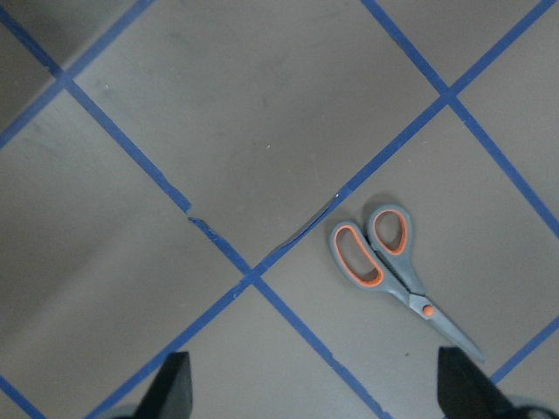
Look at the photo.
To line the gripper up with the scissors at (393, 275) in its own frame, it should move 0.088 m to the right and 0.022 m down.
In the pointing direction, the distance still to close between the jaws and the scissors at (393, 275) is 0.206 m.
